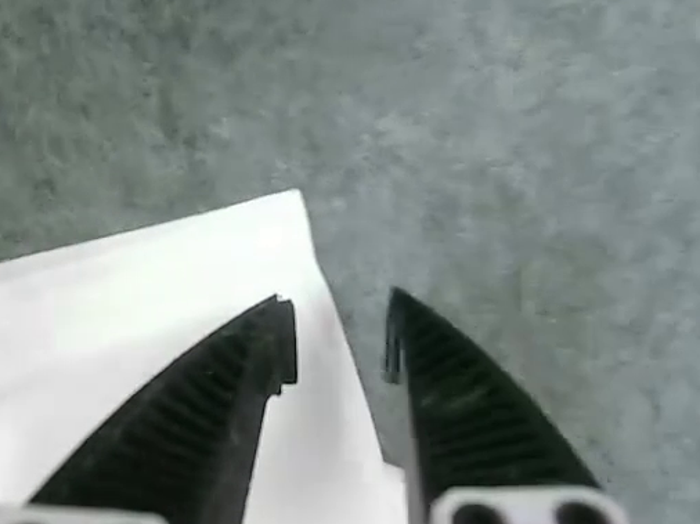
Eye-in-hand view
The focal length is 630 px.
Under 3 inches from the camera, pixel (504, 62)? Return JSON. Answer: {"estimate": false}
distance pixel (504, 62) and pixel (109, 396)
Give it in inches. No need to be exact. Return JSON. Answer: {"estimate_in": 5}
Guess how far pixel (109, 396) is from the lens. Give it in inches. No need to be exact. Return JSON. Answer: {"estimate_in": 6}
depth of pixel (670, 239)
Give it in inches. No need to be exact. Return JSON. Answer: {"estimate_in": 7}
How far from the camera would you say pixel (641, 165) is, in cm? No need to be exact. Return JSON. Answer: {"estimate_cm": 17}
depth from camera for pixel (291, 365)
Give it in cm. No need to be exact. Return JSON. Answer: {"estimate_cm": 13}
